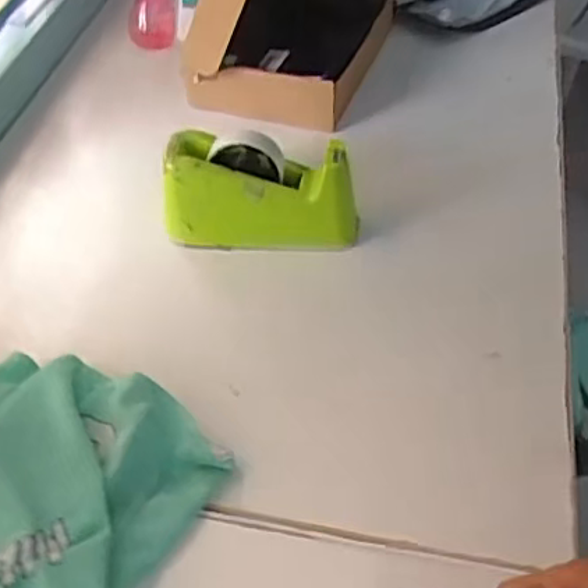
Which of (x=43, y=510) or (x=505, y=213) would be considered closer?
(x=43, y=510)

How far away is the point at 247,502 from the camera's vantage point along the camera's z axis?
0.648 m

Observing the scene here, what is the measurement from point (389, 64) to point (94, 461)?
634mm

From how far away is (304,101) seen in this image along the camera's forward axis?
1020 millimetres

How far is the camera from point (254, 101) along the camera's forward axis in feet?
3.382

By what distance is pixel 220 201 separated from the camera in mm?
806

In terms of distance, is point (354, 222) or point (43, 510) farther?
point (354, 222)

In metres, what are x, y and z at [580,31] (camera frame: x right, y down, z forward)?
(0.583, -0.539, 1.666)

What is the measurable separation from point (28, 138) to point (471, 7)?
2.317 ft

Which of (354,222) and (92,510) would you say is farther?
(354,222)

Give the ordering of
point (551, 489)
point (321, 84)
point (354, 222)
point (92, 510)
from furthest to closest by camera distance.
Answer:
point (321, 84) > point (354, 222) > point (551, 489) > point (92, 510)

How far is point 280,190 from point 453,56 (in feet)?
1.327

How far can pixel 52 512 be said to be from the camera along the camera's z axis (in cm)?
59.5

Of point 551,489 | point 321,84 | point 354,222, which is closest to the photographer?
point 551,489

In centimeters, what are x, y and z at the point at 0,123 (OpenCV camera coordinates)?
(-45.8, -26.6, 121.2)

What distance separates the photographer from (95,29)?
1235 millimetres

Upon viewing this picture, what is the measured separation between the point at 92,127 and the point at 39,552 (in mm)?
981

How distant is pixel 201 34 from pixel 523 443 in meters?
0.690

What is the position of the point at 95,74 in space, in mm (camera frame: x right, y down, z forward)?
(-336, -370, 1321)

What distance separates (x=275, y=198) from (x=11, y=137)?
62.4cm

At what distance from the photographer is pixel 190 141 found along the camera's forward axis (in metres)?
0.820

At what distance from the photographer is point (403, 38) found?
103.0 cm

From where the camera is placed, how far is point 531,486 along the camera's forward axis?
2.194 feet
